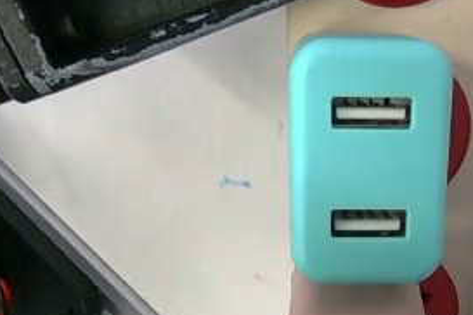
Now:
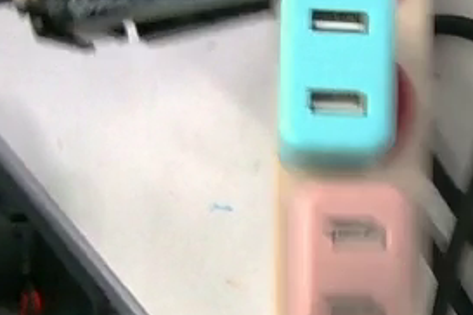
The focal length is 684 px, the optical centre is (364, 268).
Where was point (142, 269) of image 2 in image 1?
[135, 251]
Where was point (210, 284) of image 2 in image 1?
[229, 276]
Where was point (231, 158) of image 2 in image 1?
[241, 119]
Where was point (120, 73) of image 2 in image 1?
hidden
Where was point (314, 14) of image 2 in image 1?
moved
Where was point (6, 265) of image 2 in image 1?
out of view
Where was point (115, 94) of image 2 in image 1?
hidden
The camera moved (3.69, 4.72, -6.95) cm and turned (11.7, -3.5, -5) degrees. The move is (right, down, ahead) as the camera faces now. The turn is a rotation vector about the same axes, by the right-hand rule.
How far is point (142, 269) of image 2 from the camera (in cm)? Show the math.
Match in image 1: (135, 251)
Lens distortion: small
Without the rotation = (135, 251) rotated by (-11.7, 3.5, 5) degrees = (174, 373)
Parallax in y = 373 - 269 = 104 px
Pixels from centre = 373 - 268 = 105 px
Depth = (focal length · move down - pixels from centre · move ahead) / parallax = (684 · 4.72 - 105 · (-6.95)) / 104 = (3228.48 - (-729.75)) / 104 = 3958.23 / 104 = 38.1 cm
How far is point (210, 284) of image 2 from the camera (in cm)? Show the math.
Match in image 1: (229, 276)
Lens distortion: small
Without the rotation = (229, 276) rotated by (-11.7, 3.5, 5) degrees = (263, 407)
Parallax in y = 407 - 284 = 123 px
Pixels from centre = 407 - 268 = 139 px
Depth = (focal length · move down - pixels from centre · move ahead) / parallax = (684 · 4.72 - 139 · (-6.95)) / 123 = (3228.48 - (-966.05)) / 123 = 4194.53 / 123 = 34.1 cm
